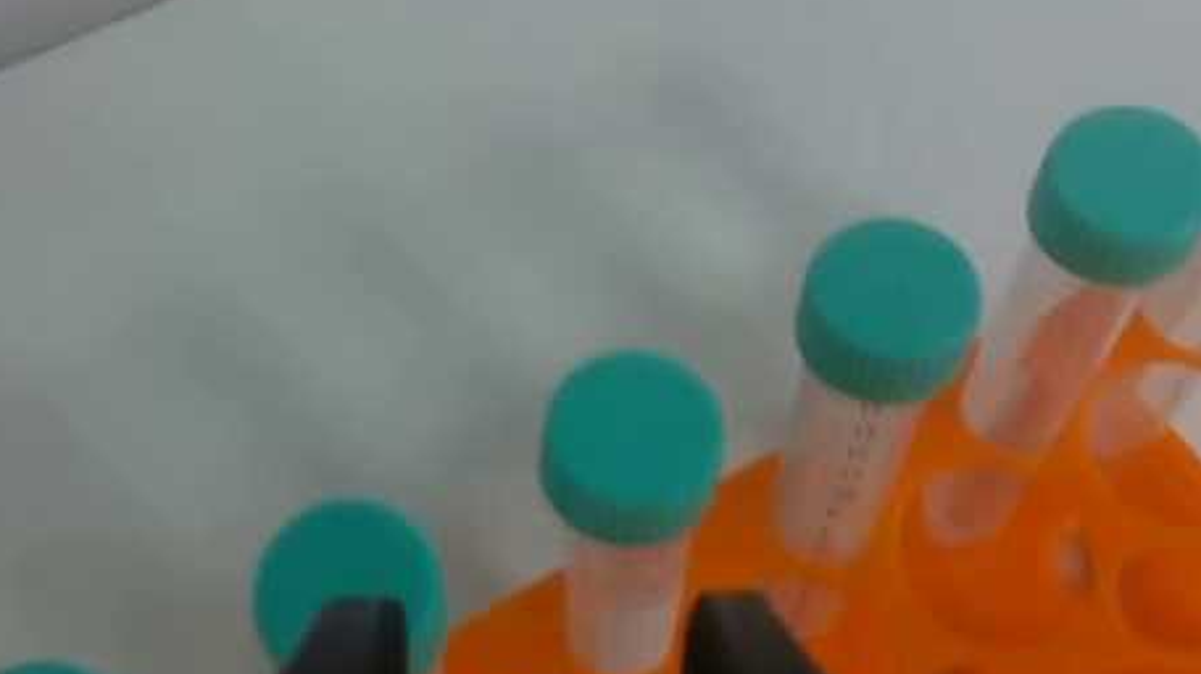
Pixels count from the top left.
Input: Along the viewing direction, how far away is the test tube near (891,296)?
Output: 0.184 metres from the camera.
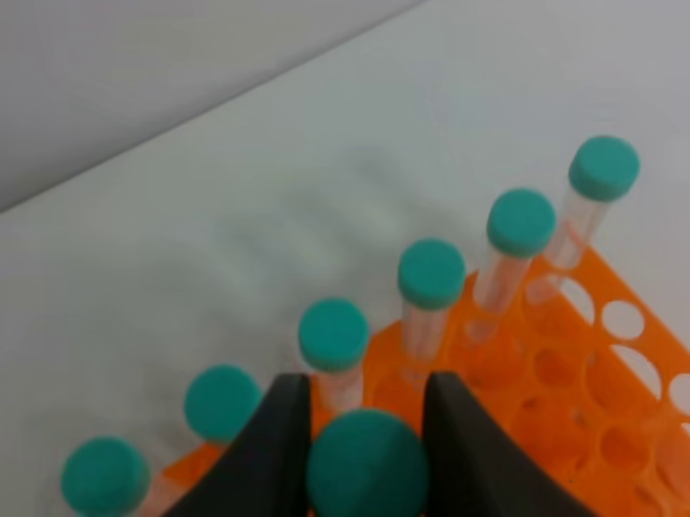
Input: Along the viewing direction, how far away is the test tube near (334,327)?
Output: 0.183 metres from the camera.
